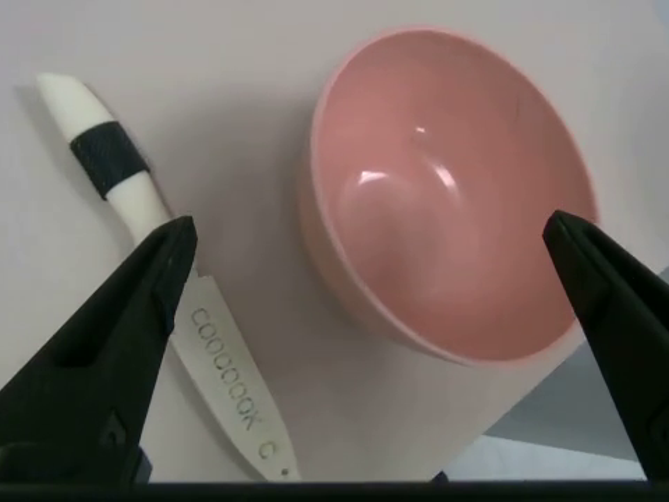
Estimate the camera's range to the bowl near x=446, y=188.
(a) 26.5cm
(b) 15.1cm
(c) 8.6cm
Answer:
(a)
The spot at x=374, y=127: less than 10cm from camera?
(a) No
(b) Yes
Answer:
(a)
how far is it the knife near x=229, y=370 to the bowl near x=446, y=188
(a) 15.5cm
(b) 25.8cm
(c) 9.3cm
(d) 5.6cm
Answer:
(a)
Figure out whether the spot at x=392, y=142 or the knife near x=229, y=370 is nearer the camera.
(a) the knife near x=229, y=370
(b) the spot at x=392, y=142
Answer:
(a)
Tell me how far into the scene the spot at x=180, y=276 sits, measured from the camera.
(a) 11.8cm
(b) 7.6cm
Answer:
(a)
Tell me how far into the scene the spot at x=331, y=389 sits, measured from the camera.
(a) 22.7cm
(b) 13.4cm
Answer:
(a)
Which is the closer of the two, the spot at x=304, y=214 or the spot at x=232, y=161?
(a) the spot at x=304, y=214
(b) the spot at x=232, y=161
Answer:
(a)
